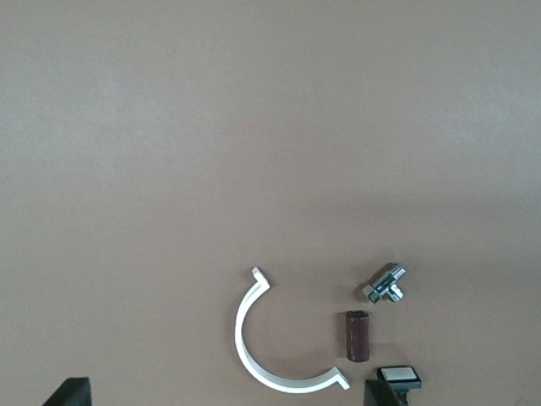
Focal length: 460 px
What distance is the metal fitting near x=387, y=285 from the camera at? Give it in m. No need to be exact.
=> 0.59 metres.
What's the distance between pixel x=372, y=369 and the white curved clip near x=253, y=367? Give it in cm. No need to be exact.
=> 16 centimetres.
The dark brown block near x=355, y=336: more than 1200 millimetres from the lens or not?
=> Nope.
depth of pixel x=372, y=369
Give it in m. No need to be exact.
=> 0.62 metres.
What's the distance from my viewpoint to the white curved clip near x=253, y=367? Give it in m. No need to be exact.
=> 0.59 metres.
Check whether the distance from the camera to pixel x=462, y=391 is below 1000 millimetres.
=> Yep.
